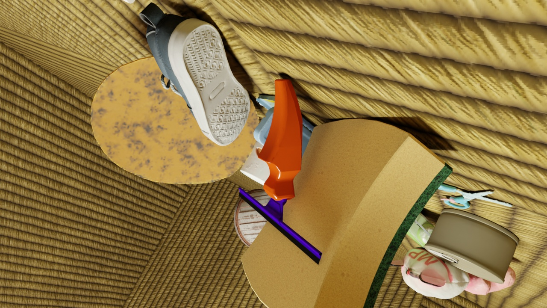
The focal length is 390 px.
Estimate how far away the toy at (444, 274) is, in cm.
76.6
